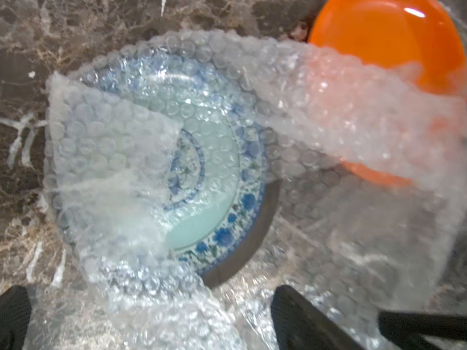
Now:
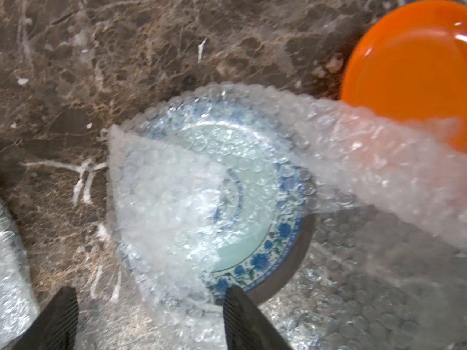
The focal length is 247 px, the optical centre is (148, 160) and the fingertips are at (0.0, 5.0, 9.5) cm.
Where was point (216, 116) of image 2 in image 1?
[175, 71]
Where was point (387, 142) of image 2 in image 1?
[354, 80]
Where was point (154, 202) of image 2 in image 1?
[103, 166]
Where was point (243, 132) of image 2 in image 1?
[204, 91]
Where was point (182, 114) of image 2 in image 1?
[137, 67]
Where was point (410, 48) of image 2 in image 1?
[367, 16]
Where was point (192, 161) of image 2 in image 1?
[147, 118]
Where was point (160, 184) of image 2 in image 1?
[110, 144]
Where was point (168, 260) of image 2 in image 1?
[119, 235]
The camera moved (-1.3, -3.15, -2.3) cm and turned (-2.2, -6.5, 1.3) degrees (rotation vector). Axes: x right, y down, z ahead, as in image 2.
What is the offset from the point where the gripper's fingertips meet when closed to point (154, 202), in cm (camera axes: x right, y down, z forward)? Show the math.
Match in image 1: (103, 166)
Lens distortion: small
With the camera's turn undone = (103, 166) rotated by (2.2, 6.5, -1.3) degrees = (132, 157)
Shift in y = 157 - 202 = -45 px
Pixels from centre = 157 - 160 = -3 px
Depth = (focal length * move down - pixels from centre * move ahead) / shift = (247 * (-3.15) - (-3) * (-2.3)) / (-45) = (-778.05 - 6.9) / (-45) = -784.95 / (-45) = 17.4 cm
Right of the camera ~ 0.4 cm
Down from the camera ~ 2.7 cm
From the fingertips = (right, down, depth) - fingertips = (0.4, 2.7, 17.4) - (0.0, 5.0, 9.5) = (0.4, -2.3, 7.9) cm
Between the fingers? no
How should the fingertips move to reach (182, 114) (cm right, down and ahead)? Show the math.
Match in image 1: (137, 67)
Lens distortion: small
With the camera's turn undone = (137, 67) rotated by (2.2, 6.5, -1.3) degrees = (163, 56)
Shift in y = 56 - 114 = -58 px
Pixels from centre = 56 - 160 = -104 px
Depth = (focal length * move down - pixels from centre * move ahead) / shift = (247 * (-3.15) - (-104) * (-2.3)) / (-58) = (-778.05 - 239.2) / (-58) = -1017.25 / (-58) = 17.5 cm
Right of the camera ~ 2.4 cm
Down from the camera ~ -3.1 cm
From the fingertips = (right, down, depth) - fingertips = (2.4, -3.1, 17.5) - (0.0, 5.0, 9.5) = (2.4, -8.1, 8.0) cm
Between the fingers? no
